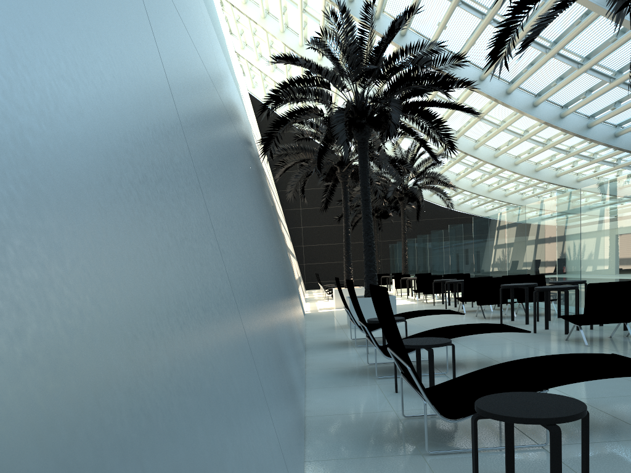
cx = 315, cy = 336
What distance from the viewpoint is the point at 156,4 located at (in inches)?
113

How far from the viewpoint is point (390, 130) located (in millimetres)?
9869

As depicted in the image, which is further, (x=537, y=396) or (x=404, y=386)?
(x=404, y=386)

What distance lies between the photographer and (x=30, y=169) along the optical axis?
0.84 meters

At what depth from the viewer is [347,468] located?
3.49 metres

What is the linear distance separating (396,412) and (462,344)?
4.02 metres

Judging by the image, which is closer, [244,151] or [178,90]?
[178,90]

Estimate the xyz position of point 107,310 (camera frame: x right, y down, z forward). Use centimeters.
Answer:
(-38, -5, 99)

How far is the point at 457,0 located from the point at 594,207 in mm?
7033

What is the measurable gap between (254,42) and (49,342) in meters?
29.4

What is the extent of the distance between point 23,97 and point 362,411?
4.22 metres

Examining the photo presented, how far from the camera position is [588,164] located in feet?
68.4

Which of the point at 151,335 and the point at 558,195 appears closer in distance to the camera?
the point at 151,335

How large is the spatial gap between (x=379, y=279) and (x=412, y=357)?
2211cm

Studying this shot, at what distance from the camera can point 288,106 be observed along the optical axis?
32894mm

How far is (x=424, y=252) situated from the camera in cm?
2543

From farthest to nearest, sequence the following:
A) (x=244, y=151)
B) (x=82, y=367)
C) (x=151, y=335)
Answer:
(x=244, y=151) → (x=151, y=335) → (x=82, y=367)

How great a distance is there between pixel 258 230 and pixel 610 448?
3892mm

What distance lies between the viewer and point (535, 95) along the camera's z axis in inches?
683

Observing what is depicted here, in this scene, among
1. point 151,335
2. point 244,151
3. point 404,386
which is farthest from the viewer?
point 244,151

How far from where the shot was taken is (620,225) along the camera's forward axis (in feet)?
32.5

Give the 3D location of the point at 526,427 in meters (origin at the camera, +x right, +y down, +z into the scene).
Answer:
(1.61, 0.70, 4.10)

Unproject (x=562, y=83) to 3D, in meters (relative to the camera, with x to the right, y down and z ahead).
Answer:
(7.03, -7.19, 15.27)
